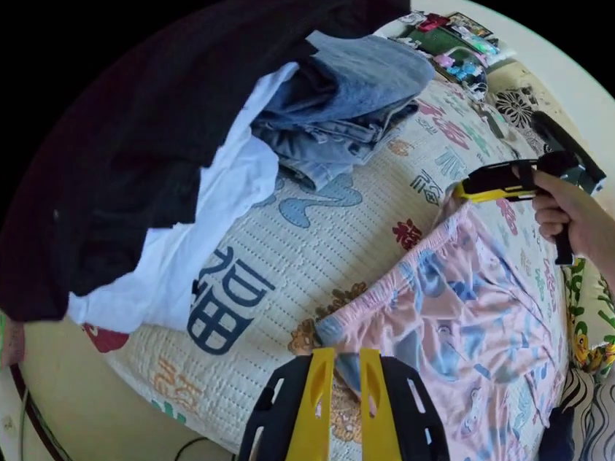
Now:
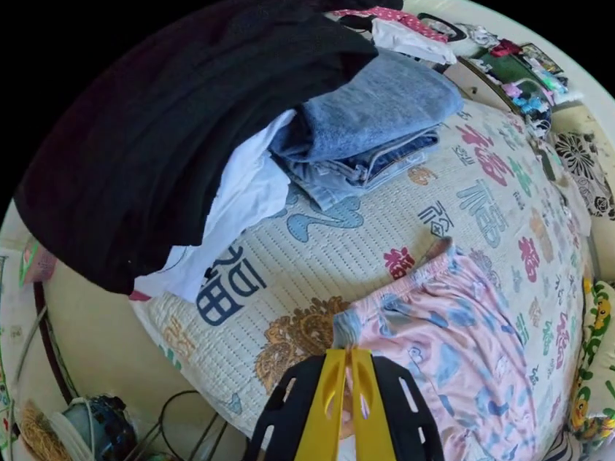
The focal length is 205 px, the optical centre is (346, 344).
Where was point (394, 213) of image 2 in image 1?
[388, 186]
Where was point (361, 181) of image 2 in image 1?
[372, 144]
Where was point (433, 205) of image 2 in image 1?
[420, 174]
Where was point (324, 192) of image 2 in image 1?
[318, 168]
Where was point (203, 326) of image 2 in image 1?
[205, 360]
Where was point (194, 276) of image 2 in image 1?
[178, 293]
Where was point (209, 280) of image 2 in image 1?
[198, 297]
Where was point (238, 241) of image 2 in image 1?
[225, 241]
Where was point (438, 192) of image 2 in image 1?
[419, 161]
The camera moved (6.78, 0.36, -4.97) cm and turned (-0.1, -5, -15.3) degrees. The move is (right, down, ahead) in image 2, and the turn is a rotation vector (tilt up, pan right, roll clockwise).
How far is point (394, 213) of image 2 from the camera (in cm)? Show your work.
Same point in image 1: (388, 186)
Lens distortion: too large to triangulate
Estimated depth ~ 29.3 cm
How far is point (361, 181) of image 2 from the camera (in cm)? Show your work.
Same point in image 1: (372, 144)
Lens distortion: too large to triangulate
Estimated depth ~ 17.8 cm
